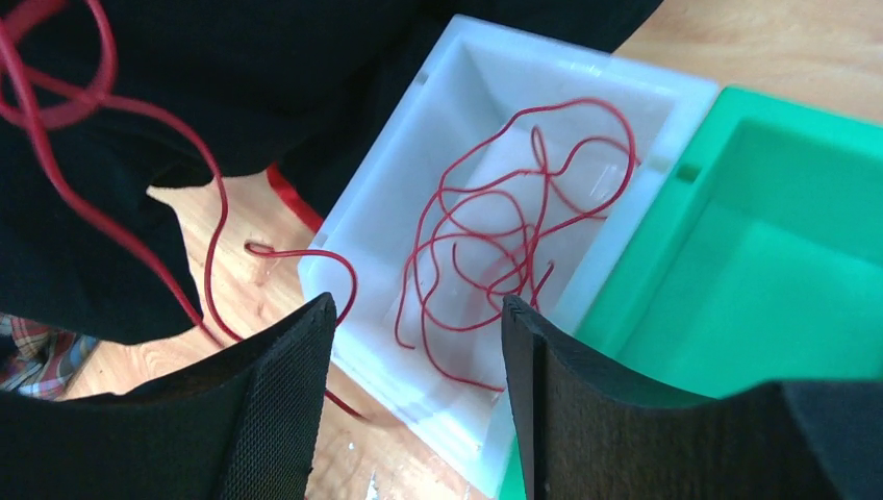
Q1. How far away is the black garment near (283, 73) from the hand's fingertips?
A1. 13.5 centimeters.

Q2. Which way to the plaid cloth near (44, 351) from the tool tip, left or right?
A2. Left.

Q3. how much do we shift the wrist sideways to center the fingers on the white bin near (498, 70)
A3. Right 3.5 centimeters.

